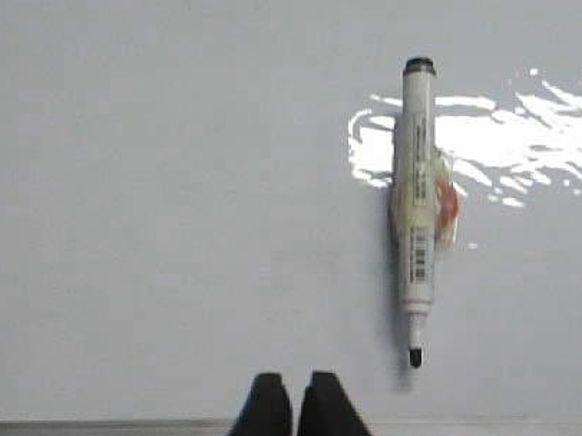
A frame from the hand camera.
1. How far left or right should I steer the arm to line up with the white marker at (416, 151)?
2.3 in to the right
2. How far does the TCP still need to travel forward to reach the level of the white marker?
8.3 in
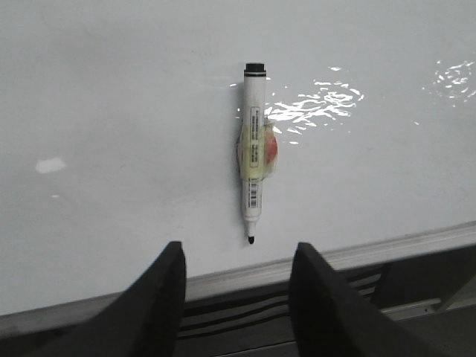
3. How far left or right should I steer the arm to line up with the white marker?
0.5 in to the right
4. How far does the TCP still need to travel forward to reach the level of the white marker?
5.8 in
